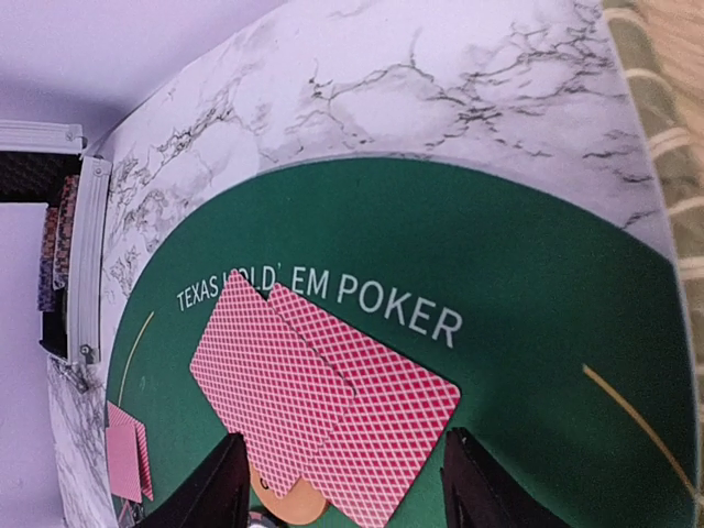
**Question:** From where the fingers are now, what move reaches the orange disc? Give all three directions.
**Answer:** Approximately 1.7 cm to the left, 5.9 cm down and 1.3 cm forward.

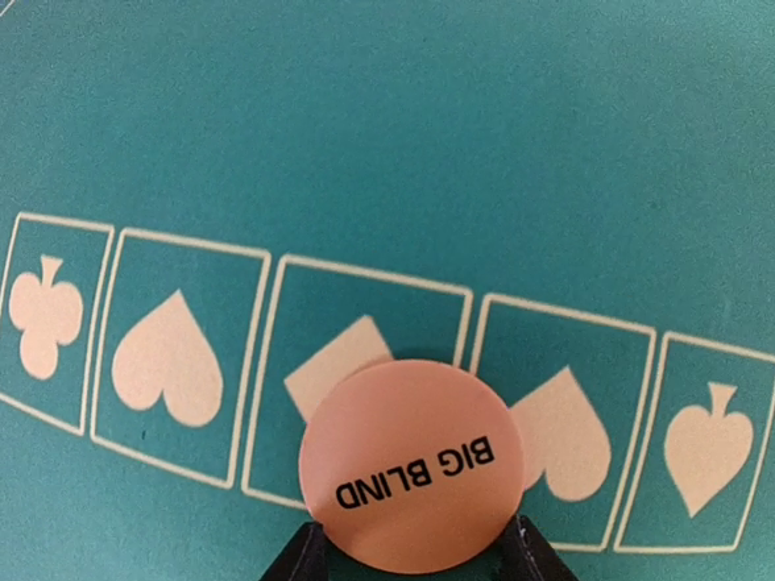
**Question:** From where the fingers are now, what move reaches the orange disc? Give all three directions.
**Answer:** Approximately 0.1 cm to the left, 2.1 cm up and 0.5 cm forward.

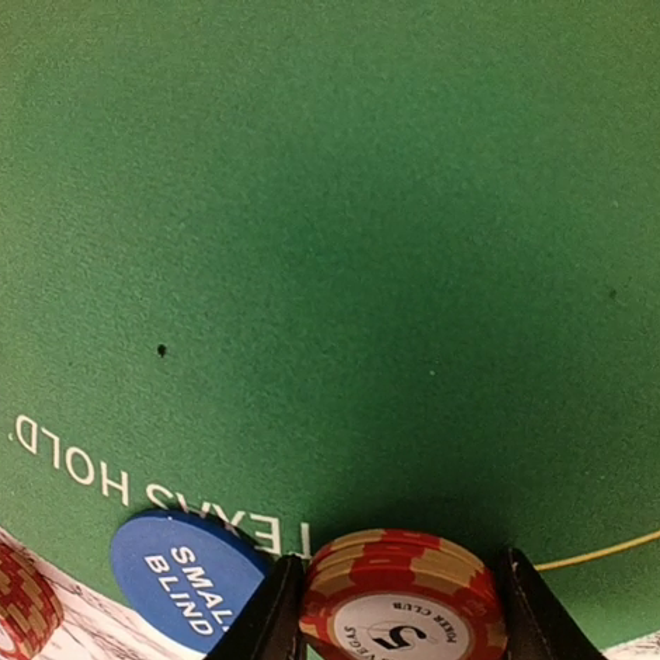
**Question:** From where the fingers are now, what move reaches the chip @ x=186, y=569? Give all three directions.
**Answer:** Approximately 5.0 cm to the left, 0.4 cm down and 0.2 cm forward.

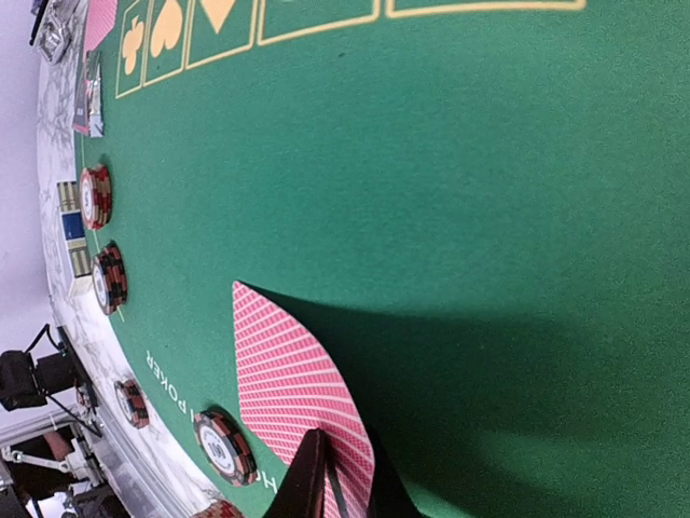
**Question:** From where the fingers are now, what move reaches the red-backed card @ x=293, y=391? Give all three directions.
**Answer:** Approximately 1.4 cm to the left, 0.6 cm up and 1.5 cm forward.

